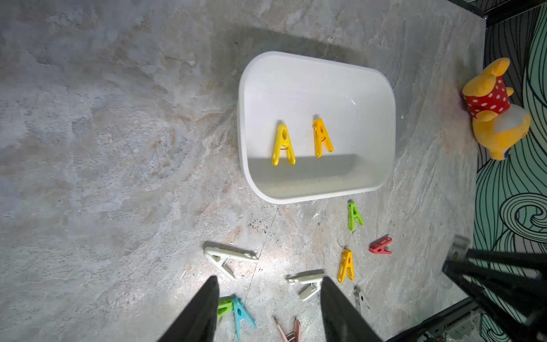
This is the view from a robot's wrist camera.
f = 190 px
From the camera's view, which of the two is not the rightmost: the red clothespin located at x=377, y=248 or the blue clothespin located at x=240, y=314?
the blue clothespin

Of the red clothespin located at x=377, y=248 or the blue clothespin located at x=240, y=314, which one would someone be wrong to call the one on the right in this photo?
the blue clothespin

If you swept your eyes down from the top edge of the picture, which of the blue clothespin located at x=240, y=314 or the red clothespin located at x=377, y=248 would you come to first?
the red clothespin

